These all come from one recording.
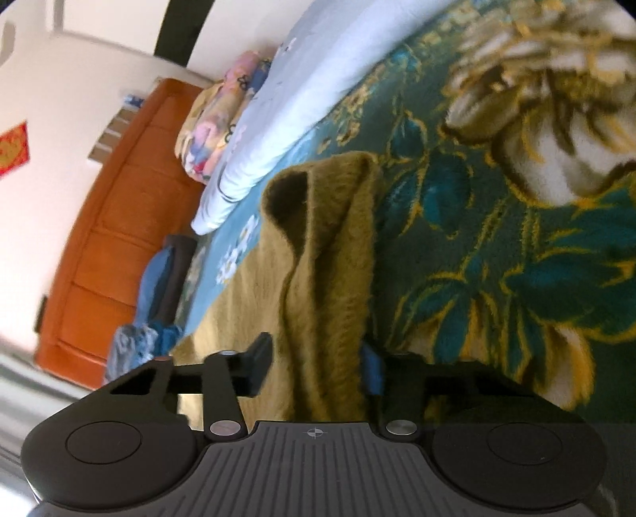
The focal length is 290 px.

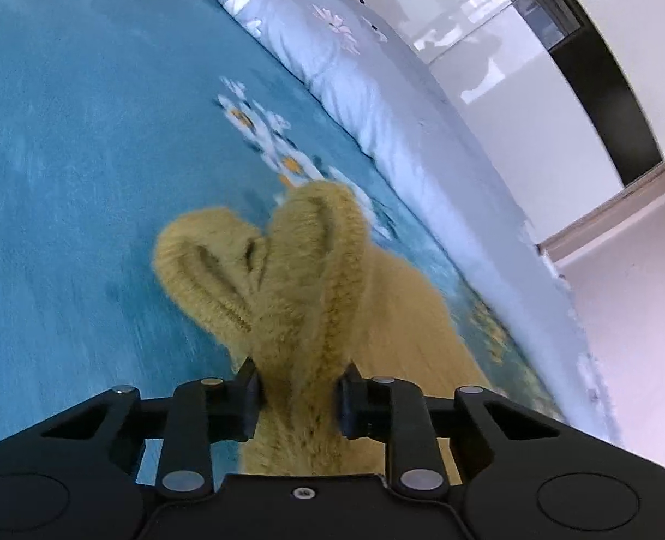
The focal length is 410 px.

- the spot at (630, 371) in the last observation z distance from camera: 79.5 in
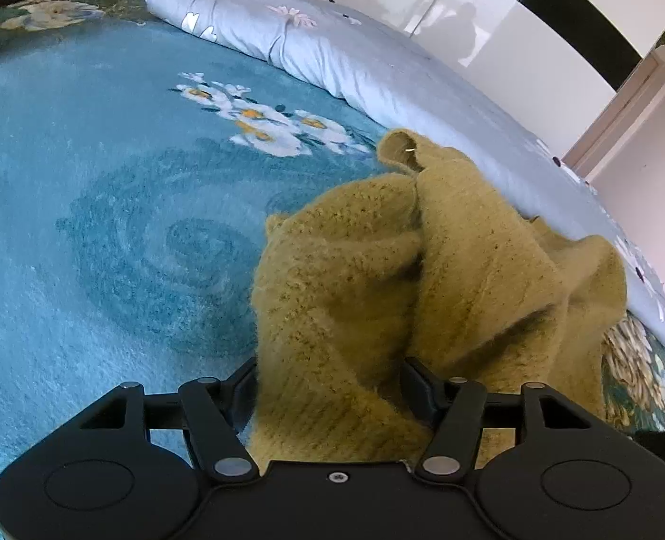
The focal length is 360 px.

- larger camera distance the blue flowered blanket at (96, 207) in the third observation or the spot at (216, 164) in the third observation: The spot at (216, 164) in the third observation
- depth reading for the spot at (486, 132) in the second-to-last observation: 65.4 in
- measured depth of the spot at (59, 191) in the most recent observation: 6.6 in
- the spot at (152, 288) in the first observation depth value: 39.3 in
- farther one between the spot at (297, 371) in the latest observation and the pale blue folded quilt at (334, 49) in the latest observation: The pale blue folded quilt at (334, 49) in the latest observation
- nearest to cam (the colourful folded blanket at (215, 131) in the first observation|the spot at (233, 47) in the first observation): The colourful folded blanket at (215, 131) in the first observation
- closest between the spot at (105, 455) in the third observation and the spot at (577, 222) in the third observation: The spot at (105, 455) in the third observation
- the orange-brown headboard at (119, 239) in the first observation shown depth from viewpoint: 44.4 in
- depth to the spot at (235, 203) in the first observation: 25.3 in
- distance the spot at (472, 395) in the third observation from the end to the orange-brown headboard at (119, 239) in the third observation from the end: 55.7 in
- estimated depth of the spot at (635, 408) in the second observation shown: 72.1 in
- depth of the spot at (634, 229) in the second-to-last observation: 108.8 in
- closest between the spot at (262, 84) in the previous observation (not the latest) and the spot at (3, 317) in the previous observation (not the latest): The spot at (3, 317) in the previous observation (not the latest)
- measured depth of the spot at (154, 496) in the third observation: 1.8 in
